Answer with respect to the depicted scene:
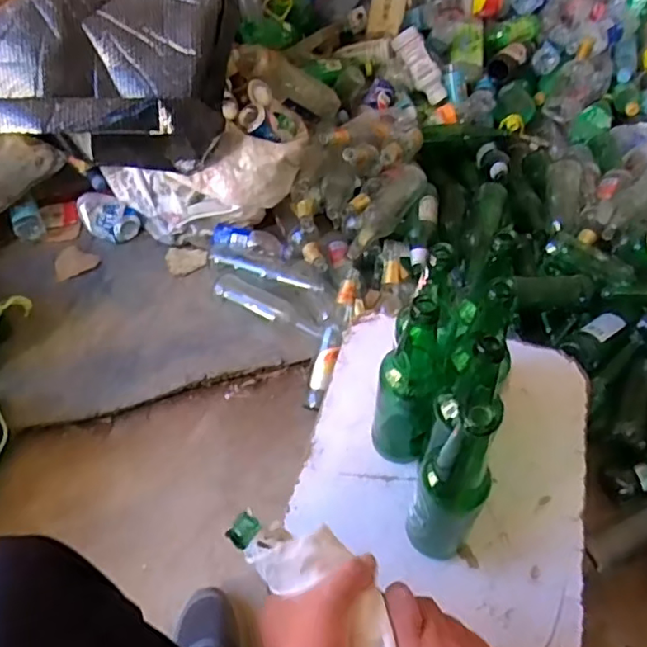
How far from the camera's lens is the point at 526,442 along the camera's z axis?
71.0 centimetres

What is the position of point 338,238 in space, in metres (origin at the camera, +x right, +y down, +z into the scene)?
(0.031, -0.175, 1.203)

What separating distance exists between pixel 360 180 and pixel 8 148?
0.709m

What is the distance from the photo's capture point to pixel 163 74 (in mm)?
1017

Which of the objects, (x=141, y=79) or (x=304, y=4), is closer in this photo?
(x=141, y=79)

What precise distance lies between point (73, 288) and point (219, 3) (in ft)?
1.974

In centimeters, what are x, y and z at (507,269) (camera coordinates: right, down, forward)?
(18.5, -5.4, 58.9)

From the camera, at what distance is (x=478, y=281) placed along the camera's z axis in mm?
615

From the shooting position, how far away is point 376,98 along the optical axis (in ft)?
4.522

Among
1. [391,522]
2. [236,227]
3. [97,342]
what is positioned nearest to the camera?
[391,522]

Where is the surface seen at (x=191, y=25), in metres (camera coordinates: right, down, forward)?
(-0.229, -0.513, 1.014)

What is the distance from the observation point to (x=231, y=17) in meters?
1.042

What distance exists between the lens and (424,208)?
1.158 meters

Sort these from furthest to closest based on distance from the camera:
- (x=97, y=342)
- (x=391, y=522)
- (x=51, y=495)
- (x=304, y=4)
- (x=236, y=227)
(x=304, y=4) → (x=236, y=227) → (x=97, y=342) → (x=51, y=495) → (x=391, y=522)

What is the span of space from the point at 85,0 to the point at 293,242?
553 mm

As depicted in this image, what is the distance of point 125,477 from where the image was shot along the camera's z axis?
98.1 cm

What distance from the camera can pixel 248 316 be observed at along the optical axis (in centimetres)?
110.7

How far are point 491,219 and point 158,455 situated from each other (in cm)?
75.0

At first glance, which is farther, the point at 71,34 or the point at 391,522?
the point at 71,34

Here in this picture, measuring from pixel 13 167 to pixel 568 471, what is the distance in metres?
1.140

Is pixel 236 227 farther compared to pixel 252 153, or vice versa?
pixel 236 227

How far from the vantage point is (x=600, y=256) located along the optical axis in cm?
101.0

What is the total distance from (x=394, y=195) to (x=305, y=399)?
0.438 m
